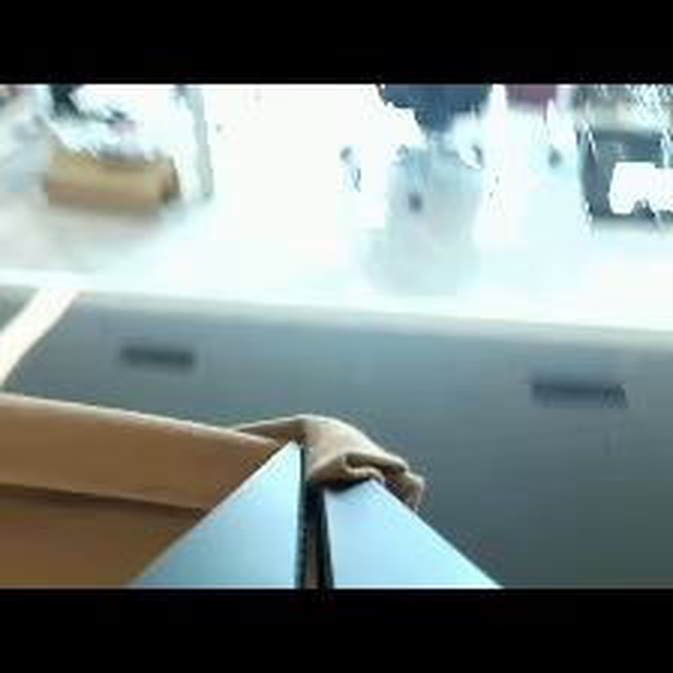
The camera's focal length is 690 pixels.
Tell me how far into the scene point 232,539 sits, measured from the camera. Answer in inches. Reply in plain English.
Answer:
Point 232,539 appears at a camera distance of 4.4 inches.
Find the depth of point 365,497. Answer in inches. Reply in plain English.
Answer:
From where the picture was taken, point 365,497 is about 5.1 inches away.
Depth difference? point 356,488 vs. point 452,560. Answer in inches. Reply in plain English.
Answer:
The camera's distance to point 356,488 is greater than its distance to point 452,560 by 1.1 inches.
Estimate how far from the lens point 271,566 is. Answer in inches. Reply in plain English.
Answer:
Measured from the camera, point 271,566 is 4.1 inches away.
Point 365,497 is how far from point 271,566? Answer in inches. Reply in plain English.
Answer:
In the real scene, point 271,566 and point 365,497 are separated by 1.2 inches, point to point.
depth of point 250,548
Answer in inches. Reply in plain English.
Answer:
The camera sees point 250,548 at a depth of 4.3 inches.
